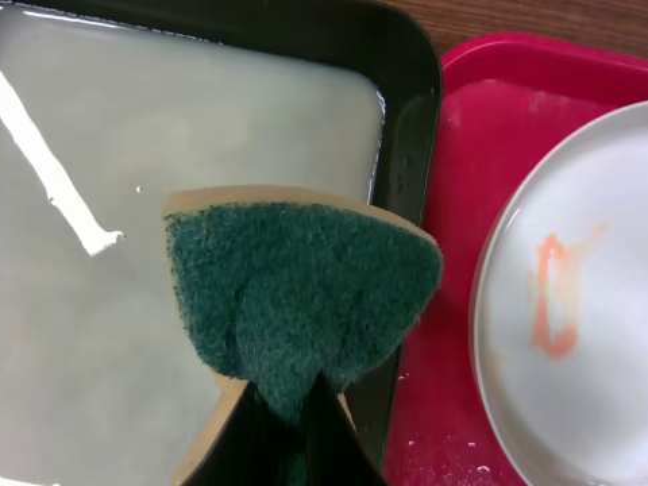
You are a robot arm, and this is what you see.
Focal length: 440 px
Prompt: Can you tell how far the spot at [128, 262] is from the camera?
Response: Approx. 171 mm.

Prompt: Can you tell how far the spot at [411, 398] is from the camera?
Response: Approx. 192 mm.

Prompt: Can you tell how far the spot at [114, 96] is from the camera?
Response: Approx. 170 mm.

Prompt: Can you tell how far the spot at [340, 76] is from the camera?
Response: Approx. 184 mm.

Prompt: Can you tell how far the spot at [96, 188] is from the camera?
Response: Approx. 169 mm.

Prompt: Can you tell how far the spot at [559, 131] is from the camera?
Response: Approx. 202 mm.

